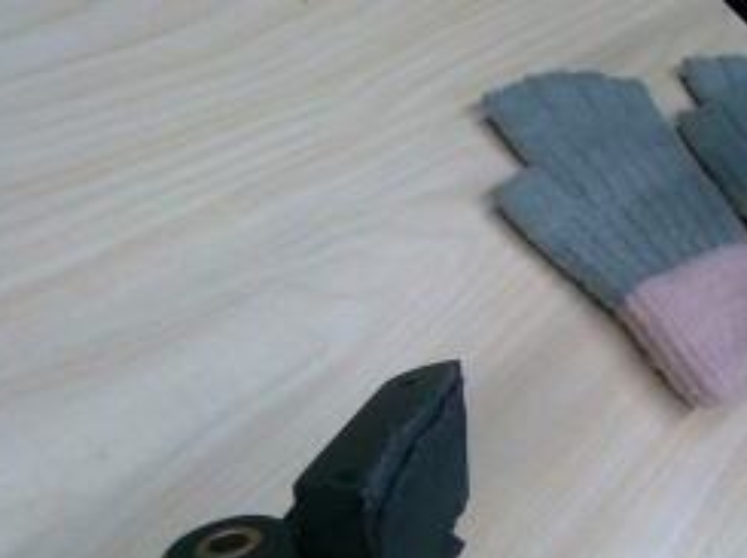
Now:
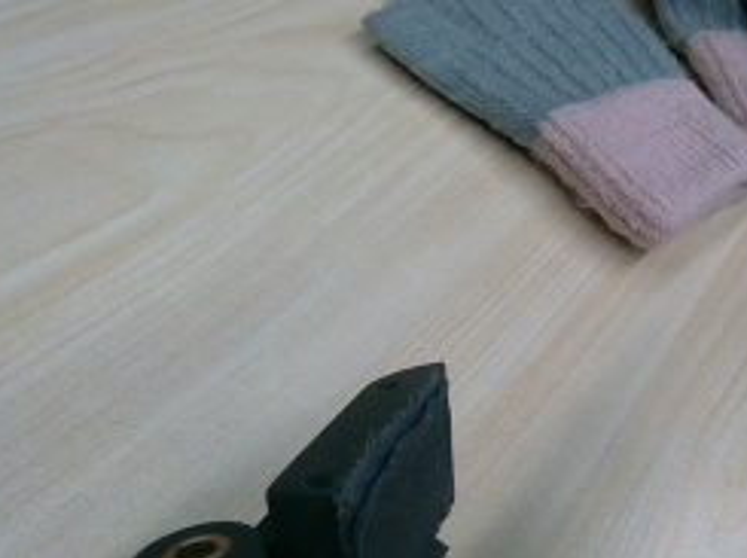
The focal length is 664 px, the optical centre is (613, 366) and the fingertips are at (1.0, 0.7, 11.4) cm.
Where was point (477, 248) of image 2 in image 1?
[565, 399]
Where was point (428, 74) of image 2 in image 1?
[539, 241]
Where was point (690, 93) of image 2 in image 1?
out of view
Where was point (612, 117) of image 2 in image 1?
[683, 290]
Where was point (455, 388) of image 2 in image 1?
[542, 524]
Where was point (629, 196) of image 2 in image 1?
[692, 369]
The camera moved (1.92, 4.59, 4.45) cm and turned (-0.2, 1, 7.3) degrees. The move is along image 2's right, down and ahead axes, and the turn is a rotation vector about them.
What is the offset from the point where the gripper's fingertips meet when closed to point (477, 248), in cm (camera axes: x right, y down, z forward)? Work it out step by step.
In image 1: (565, 399)
Lens distortion: small
Without the rotation = (565, 399) rotated by (0.2, -1, -7.3) degrees = (558, 403)
Disparity in y = 403 − 248 = 155 px
Pixels from centre = 403 − 366 = 37 px
Depth = (focal length × move down − pixels from centre × move ahead) ÷ disparity = (664 × 4.59 − 37 × 4.45) ÷ 155 = (3047.76 − 164.65) ÷ 155 = 2883.11 ÷ 155 = 18.6 cm
Right of the camera = (x − centre x) × depth ÷ focal length = (477 − 613) × 18.6 ÷ 664 = -3.8 cm
Down from the camera = (y − centre y) × depth ÷ focal length = (248 − 366) × 18.6 ÷ 664 = -3.3 cm
Offset = (right, down, depth) − fingertips = (-3.8, -3.3, 18.6) − (1.0, 0.7, 11.4) = (-4.8, -4.0, 7.2) cm
If I closed now, would that point be between the fingertips? no
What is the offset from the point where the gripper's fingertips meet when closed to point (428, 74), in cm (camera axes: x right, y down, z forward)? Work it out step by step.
In image 1: (539, 241)
Lens distortion: small
Without the rotation = (539, 241) rotated by (0.2, -1, -7.3) degrees = (512, 250)
Disparity in y = 250 − 74 = 176 px
Pixels from centre = 250 − 366 = -116 px
Depth = (focal length × move down − pixels from centre × move ahead) ÷ disparity = (664 × 4.59 − (-116) × 4.45) ÷ 176 = (3047.76 − (-516.2)) ÷ 176 = 3563.96 ÷ 176 = 20.2 cm
Right of the camera = (x − centre x) × depth ÷ focal length = (428 − 613) × 20.2 ÷ 664 = -5.6 cm
Down from the camera = (y − centre y) × depth ÷ focal length = (74 − 366) × 20.2 ÷ 664 = -8.9 cm
Offset = (right, down, depth) − fingertips = (-5.6, -8.9, 20.2) − (1.0, 0.7, 11.4) = (-6.6, -9.6, 8.8) cm
If I closed now, would that point be between the fingertips? no
